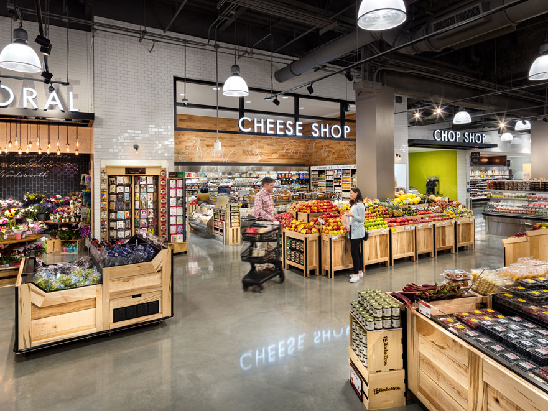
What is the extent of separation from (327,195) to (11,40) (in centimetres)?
1121

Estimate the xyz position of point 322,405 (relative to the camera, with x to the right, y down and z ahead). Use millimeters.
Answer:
(394, 1607, 2887)

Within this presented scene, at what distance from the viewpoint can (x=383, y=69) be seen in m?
9.39

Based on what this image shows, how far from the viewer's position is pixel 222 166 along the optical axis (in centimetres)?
1447

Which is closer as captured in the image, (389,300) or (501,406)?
(501,406)

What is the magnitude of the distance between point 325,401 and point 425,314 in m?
1.09

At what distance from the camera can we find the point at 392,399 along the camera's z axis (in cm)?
279

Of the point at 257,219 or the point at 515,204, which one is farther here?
the point at 515,204

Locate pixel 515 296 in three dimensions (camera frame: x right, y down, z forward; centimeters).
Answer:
(191, 72, 275)

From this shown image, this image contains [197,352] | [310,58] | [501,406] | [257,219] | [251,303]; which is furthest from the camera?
[310,58]

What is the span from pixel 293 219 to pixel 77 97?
19.3 ft

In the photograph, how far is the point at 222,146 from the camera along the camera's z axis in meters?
15.1

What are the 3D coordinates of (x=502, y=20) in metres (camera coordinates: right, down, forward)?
(3.70, -3.00, 5.65)

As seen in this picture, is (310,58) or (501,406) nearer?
(501,406)

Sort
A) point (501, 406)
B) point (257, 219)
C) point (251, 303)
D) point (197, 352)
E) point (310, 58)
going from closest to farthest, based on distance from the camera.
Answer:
point (501, 406), point (197, 352), point (251, 303), point (257, 219), point (310, 58)

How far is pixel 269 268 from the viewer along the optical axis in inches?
267

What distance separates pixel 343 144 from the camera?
51.5 feet

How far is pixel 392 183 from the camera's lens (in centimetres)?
970

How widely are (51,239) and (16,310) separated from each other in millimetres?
6617

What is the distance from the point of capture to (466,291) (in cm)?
296

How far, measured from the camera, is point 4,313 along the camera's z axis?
523 centimetres

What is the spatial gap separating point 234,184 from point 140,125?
681 centimetres

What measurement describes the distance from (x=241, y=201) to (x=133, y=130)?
4693 mm
